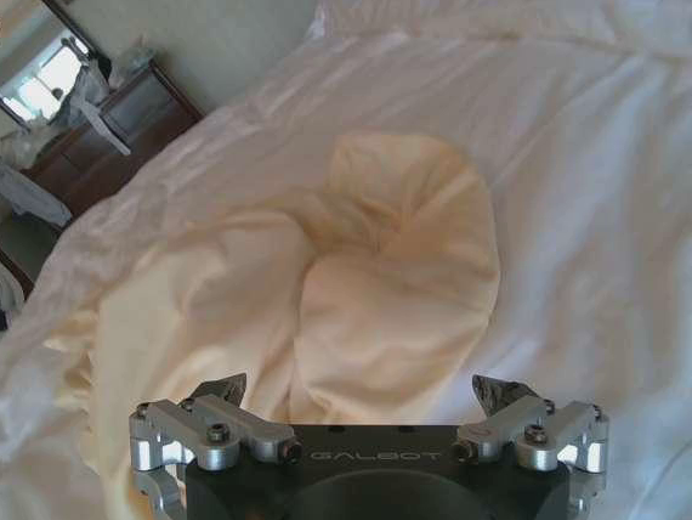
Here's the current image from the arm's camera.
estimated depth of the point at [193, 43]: 125.5 in
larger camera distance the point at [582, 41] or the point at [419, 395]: the point at [582, 41]
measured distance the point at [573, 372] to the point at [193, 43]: 138.2 in
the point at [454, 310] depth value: 10.5 in
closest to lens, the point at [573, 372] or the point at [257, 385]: the point at [573, 372]
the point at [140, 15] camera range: 119.4 in
